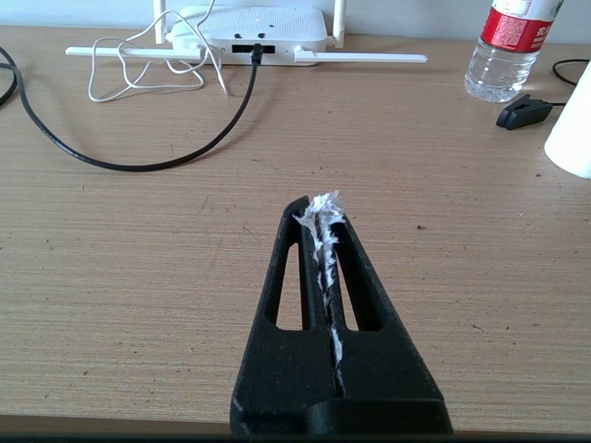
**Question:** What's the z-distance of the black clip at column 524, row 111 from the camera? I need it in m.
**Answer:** 0.451 meters

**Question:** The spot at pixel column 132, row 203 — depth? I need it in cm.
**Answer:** 34.0 centimeters

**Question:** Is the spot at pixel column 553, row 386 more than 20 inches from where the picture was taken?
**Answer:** no

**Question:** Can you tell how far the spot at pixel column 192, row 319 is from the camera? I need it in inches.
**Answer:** 10.7 inches

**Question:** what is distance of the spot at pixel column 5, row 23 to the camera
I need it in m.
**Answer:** 0.600 meters

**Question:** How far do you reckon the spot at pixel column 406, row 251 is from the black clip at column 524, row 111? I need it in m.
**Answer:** 0.251 meters

